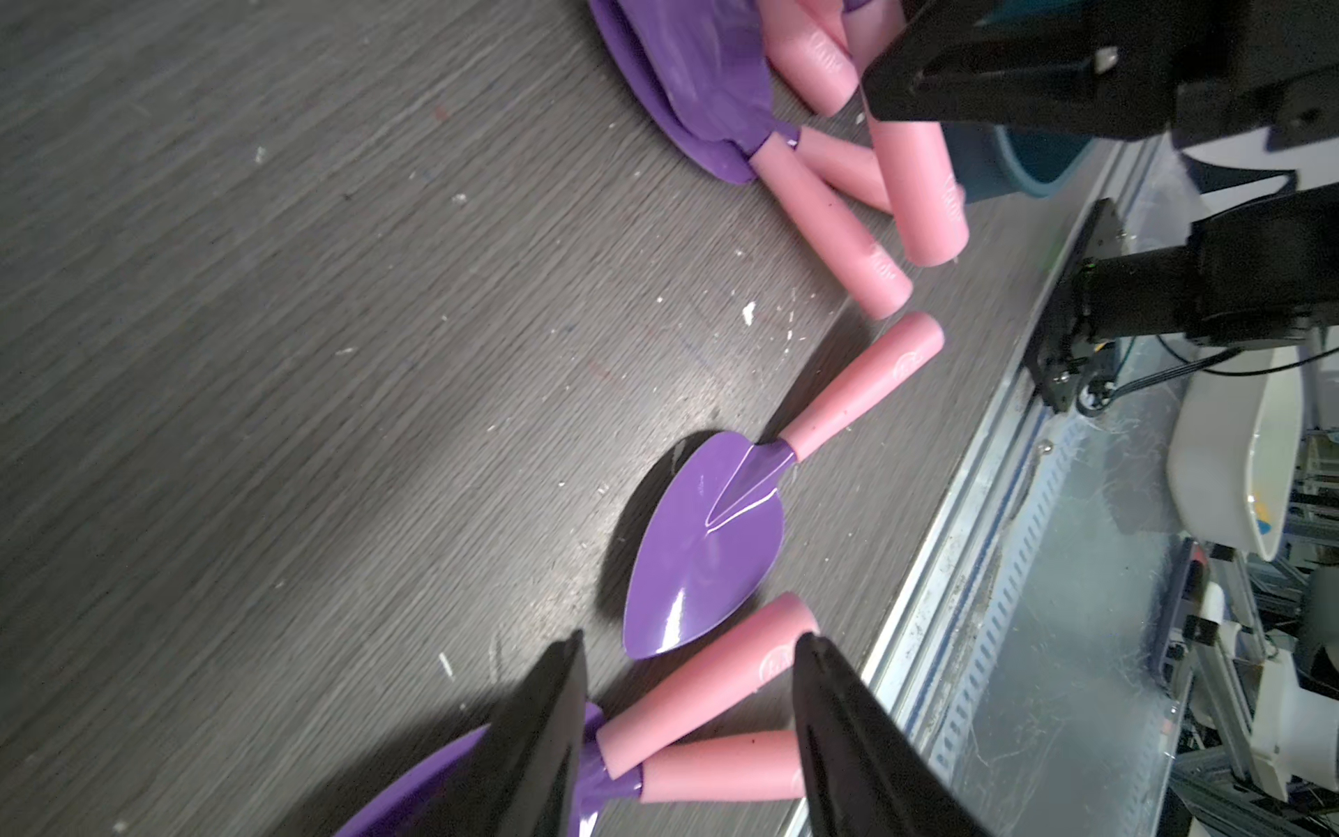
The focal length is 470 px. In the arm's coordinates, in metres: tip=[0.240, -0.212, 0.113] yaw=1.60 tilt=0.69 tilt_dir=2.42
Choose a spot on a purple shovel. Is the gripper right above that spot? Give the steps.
Purple shovel: pixel (708, 550)
Where the gripper would land: (554, 545)
Error right in the picture ≈ 0.070 m
Error up in the picture ≈ -0.011 m
Picture right, in the arm's axes = (cos(yaw), sin(yaw)) = (cos(1.60), sin(1.60)) = (-0.029, 1.000)
Picture up, in the arm's axes = (-sin(yaw), cos(yaw)) = (-1.000, -0.029)
Move = error right · picture right + error up · picture up = 0.070 · (-0.029, 1.000) + (-0.011) · (-1.000, -0.029) = (0.009, 0.070) m
Target = tip + move = (0.240, -0.212) + (0.009, 0.070) = (0.249, -0.142) m
Distance to move = √(0.009² + 0.070²) = 0.071 m
Lined up (within 0.02 m)? 0.071 ≥ 0.02, so no
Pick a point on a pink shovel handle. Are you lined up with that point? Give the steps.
Pink shovel handle: pixel (899, 353)
Where the gripper would land: (554, 545)
Error right in the picture ≈ 0.166 m
Error up in the picture ≈ 0.075 m
Picture right, in the arm's axes = (cos(yaw), sin(yaw)) = (cos(1.60), sin(1.60)) = (-0.029, 1.000)
Picture up, in the arm's axes = (-sin(yaw), cos(yaw)) = (-1.000, -0.029)
Move = error right · picture right + error up · picture up = 0.166 · (-0.029, 1.000) + 0.075 · (-1.000, -0.029) = (-0.080, 0.164) m
Target = tip + move = (0.240, -0.212) + (-0.080, 0.164) = (0.160, -0.048) m
Distance to move = √((-0.080)² + 0.164²) = 0.182 m
Lined up (within 0.02 m)? 0.182 ≥ 0.02, so no
